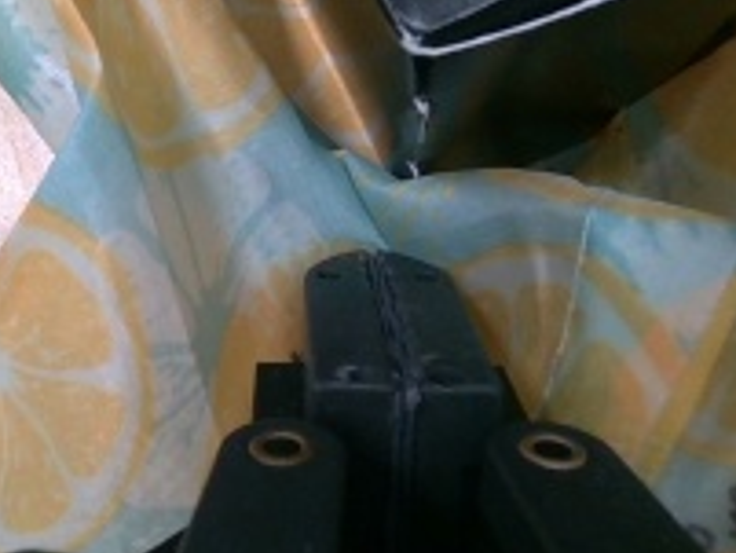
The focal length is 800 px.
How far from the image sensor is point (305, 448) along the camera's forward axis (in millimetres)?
68

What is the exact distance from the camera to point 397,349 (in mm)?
80

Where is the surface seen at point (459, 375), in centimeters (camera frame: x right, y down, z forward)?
(0.8, 0.9, 7.6)

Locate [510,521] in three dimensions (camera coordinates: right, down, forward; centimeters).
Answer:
(1.1, 1.9, 6.4)

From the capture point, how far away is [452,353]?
8.0 centimetres

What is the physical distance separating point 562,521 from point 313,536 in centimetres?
1.9

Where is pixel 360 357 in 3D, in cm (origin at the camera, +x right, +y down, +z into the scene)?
(-0.1, 0.8, 7.9)

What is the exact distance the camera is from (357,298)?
9.1cm

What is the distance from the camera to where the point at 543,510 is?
0.062 m

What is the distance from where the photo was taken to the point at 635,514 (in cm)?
6.4

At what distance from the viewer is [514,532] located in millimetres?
63

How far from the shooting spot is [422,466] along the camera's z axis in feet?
0.248

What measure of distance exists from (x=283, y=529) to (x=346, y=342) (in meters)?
0.025

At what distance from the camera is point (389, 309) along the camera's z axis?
89 mm
